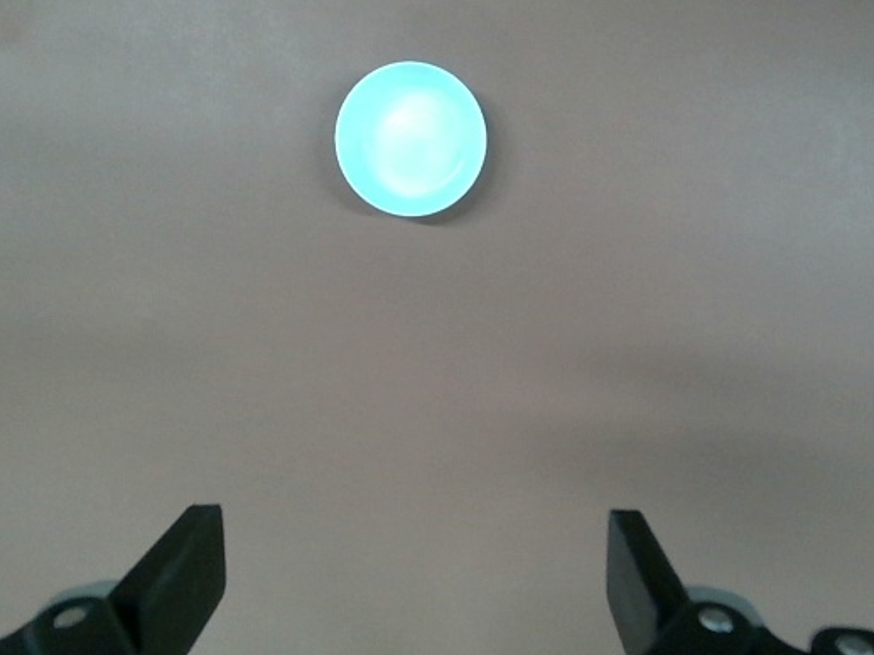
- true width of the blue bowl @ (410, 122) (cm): 12.0
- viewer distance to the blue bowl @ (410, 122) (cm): 54.7
